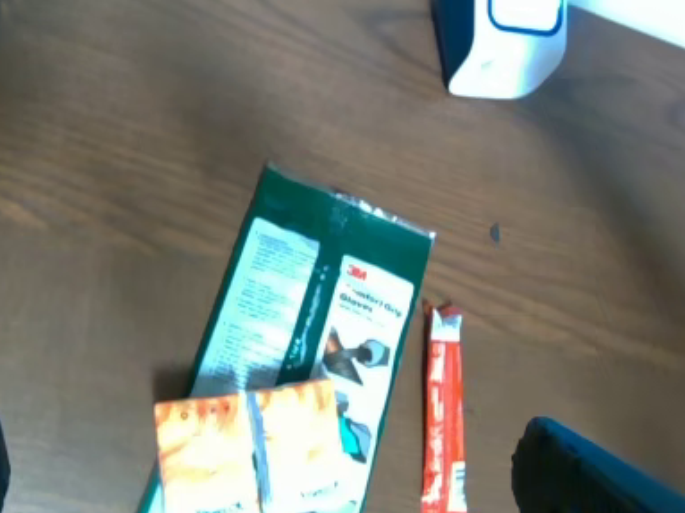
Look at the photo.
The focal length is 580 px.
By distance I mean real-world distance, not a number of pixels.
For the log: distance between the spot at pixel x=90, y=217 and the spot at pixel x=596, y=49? 0.51 metres
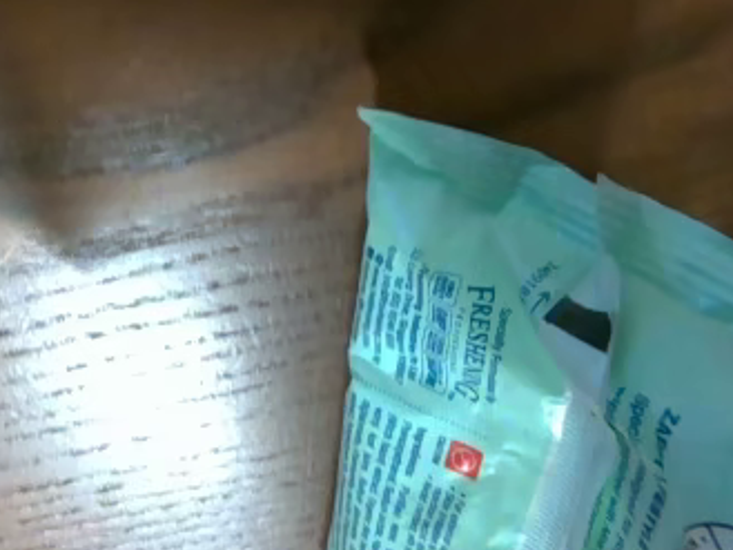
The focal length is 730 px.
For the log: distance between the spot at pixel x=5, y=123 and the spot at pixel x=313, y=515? 0.10 metres
